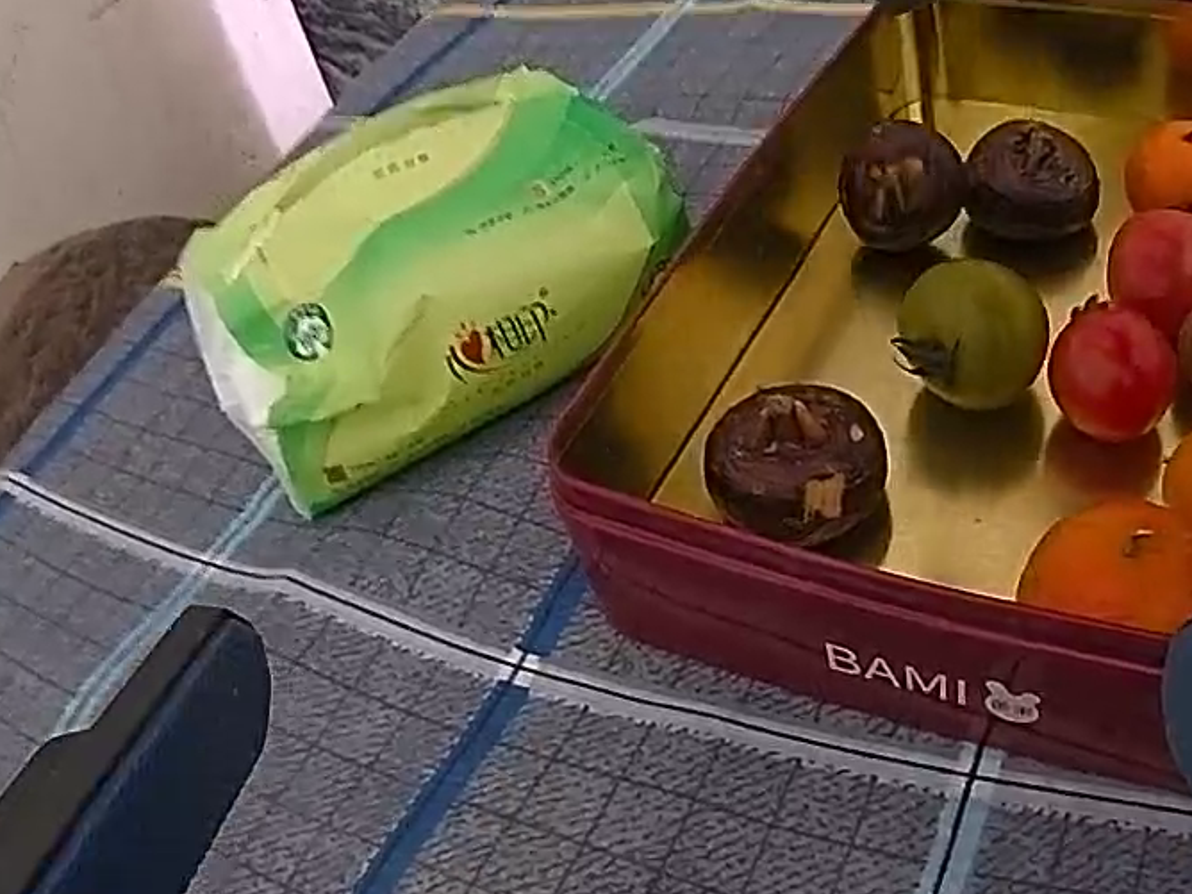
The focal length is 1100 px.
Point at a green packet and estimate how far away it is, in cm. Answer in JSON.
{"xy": [438, 286], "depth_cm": 27.5}
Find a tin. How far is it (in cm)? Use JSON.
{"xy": [964, 668], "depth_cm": 18.5}
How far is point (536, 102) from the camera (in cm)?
31.3
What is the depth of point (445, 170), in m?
0.291
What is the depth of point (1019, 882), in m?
0.178
